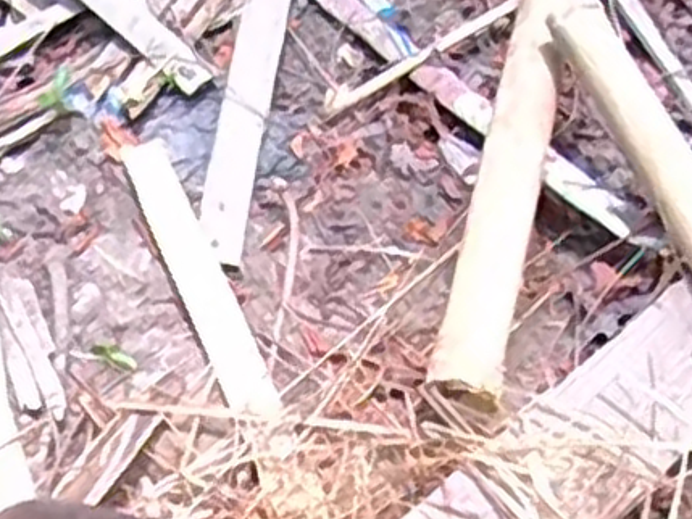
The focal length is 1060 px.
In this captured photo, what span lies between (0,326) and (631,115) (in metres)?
0.57

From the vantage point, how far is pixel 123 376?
0.91m

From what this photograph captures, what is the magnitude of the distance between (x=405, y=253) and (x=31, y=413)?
0.35 metres

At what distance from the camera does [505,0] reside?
1.19m

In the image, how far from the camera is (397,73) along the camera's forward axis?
3.615 feet

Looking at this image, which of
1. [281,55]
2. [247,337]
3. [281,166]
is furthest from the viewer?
[281,55]

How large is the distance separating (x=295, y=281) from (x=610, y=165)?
318 millimetres

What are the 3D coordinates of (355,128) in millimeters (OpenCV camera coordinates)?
(10, -132, 1062)

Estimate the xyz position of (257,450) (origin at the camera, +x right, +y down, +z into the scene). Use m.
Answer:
(-0.070, 0.152, 0.848)

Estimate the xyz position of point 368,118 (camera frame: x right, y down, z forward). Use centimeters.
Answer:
(2.3, -14.3, 107.3)

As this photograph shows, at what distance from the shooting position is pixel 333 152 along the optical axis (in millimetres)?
1041

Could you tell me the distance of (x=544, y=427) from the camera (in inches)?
29.93

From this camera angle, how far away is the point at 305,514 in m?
0.79

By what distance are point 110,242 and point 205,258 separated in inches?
3.61

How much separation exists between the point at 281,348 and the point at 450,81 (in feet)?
1.13

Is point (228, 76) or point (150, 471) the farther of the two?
point (228, 76)

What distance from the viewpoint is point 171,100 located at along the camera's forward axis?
3.472 ft

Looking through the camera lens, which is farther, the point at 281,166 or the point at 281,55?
the point at 281,55

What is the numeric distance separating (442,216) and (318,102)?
194 millimetres

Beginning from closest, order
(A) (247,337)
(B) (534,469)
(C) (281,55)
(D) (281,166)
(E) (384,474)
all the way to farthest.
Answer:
(B) (534,469) < (E) (384,474) < (A) (247,337) < (D) (281,166) < (C) (281,55)

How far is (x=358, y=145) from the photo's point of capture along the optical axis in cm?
104.5

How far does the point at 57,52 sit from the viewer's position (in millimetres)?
1113

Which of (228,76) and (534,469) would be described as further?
(228,76)
